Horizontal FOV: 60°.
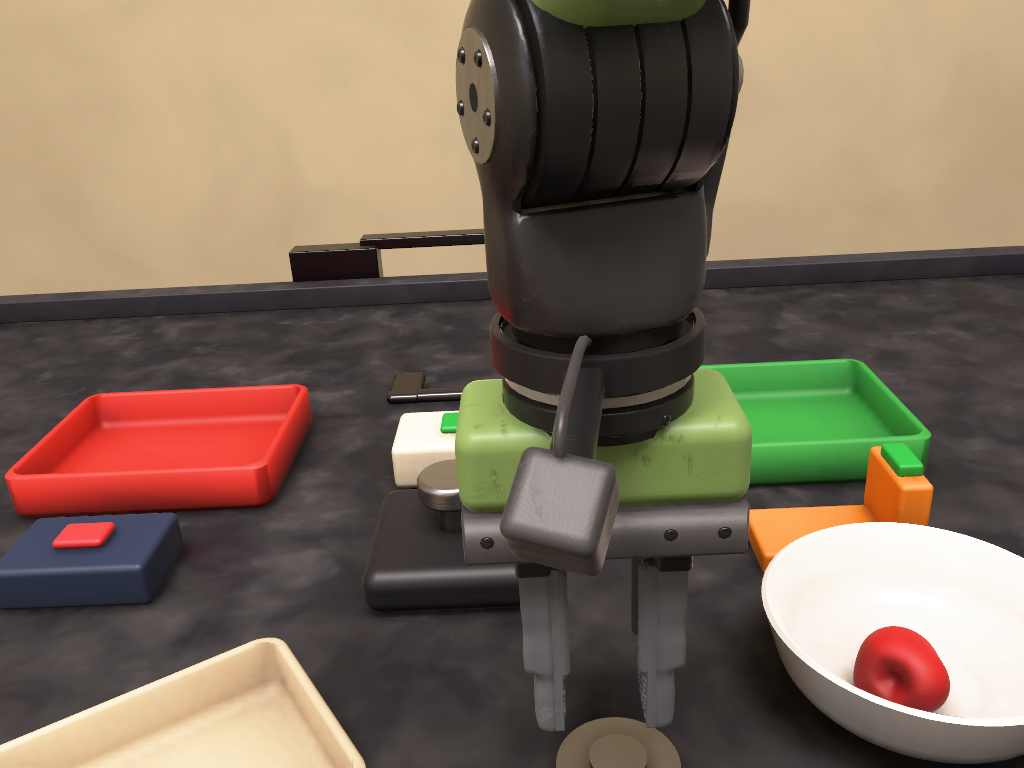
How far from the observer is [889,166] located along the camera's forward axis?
2.13 m

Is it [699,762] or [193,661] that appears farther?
[193,661]

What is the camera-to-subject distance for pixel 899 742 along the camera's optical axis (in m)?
0.35

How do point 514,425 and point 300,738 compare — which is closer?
point 514,425

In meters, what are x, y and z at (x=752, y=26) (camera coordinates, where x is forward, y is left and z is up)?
(2.004, -0.545, 0.811)

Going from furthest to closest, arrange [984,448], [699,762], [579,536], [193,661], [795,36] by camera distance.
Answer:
1. [795,36]
2. [984,448]
3. [193,661]
4. [699,762]
5. [579,536]

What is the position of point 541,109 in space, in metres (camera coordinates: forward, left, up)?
(0.227, -0.008, 0.070)

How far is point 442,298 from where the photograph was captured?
0.99m

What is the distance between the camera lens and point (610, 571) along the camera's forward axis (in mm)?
515

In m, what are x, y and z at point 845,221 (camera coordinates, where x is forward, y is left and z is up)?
(2.181, -0.823, 0.401)

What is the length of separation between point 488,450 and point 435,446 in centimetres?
32.6

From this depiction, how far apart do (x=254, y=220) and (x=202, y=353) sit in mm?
1393

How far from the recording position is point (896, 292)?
37.22 inches

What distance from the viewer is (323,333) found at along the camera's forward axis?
3.018ft

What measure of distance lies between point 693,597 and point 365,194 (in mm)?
1826

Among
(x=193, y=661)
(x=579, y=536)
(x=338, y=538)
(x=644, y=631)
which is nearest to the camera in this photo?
(x=579, y=536)

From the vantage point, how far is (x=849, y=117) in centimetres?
208.3

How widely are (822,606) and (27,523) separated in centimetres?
50.9

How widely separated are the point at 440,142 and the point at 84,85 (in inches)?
32.90

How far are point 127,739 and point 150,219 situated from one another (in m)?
2.01

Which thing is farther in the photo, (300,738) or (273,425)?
(273,425)

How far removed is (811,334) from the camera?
33.29 inches

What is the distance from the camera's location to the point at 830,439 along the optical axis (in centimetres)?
57.8
